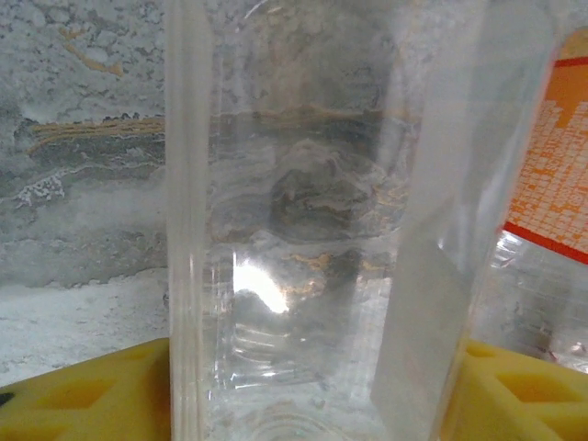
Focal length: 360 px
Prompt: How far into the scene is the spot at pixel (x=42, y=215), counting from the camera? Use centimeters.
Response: 10.2

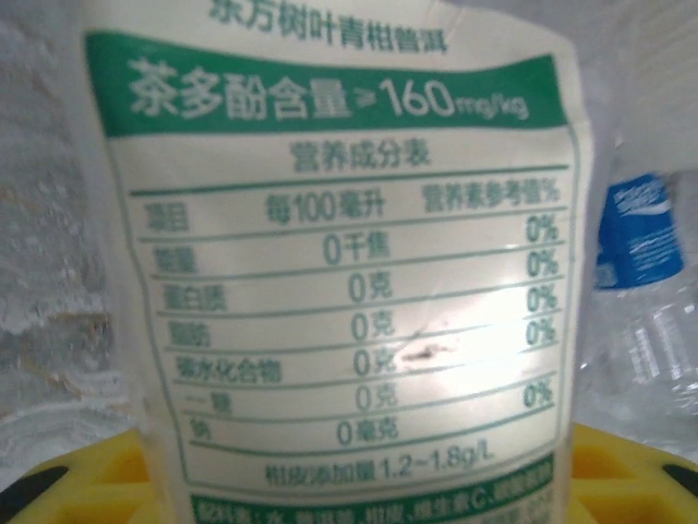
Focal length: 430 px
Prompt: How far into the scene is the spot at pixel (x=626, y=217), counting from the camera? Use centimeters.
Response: 27.5

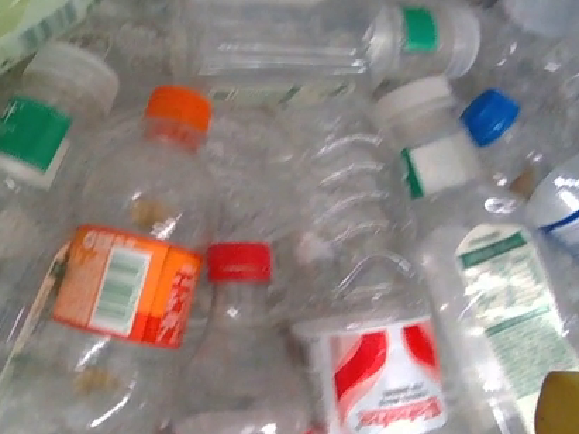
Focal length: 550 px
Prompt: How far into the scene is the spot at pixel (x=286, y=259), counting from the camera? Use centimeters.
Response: 29.3

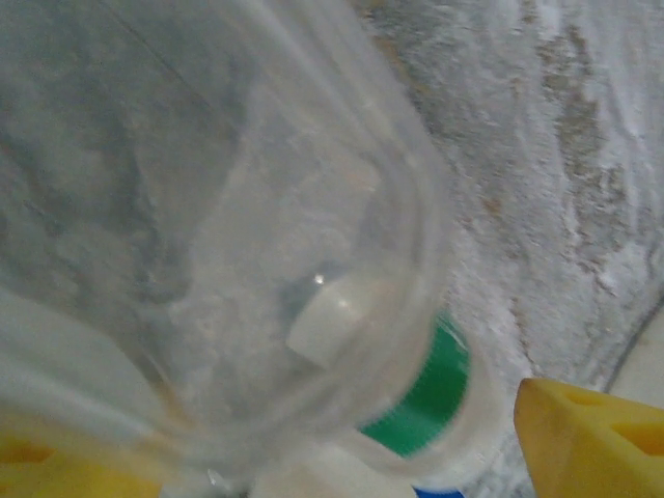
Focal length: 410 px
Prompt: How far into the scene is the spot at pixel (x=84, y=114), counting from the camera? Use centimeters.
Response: 7.7

